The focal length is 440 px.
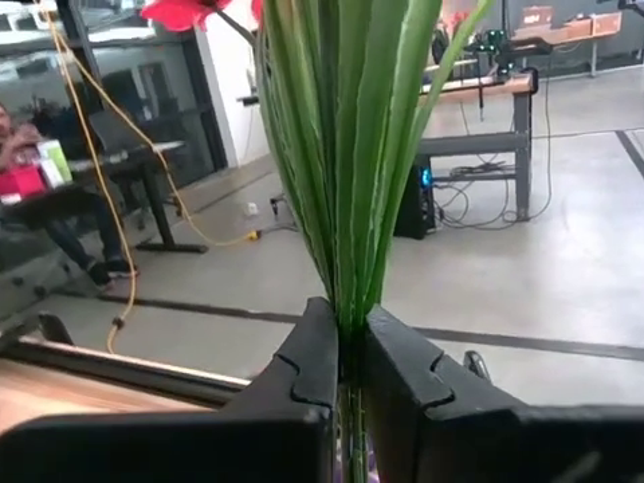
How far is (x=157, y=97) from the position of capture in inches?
176.48

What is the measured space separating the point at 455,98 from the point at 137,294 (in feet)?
7.364

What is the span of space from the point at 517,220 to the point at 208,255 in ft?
6.725

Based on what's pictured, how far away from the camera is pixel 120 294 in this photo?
8.726 ft

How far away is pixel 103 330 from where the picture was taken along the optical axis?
2279mm

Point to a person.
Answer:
(8,128)

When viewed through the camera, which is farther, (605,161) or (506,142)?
(605,161)

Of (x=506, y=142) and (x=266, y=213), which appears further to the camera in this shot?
(x=266, y=213)

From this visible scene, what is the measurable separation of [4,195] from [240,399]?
2434 millimetres

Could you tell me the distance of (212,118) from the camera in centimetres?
511.8

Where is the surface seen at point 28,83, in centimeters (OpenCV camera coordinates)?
(-215.6, -115.8, 311.1)

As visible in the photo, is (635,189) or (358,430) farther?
(635,189)

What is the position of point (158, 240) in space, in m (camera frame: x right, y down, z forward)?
(-1.264, -0.006, 3.334)

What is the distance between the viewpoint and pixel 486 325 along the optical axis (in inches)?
71.80

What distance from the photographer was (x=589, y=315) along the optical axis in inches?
69.06

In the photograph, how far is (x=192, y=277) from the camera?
108.82 inches

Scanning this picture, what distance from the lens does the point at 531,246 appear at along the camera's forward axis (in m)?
2.392

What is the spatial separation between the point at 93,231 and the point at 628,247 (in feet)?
10.386
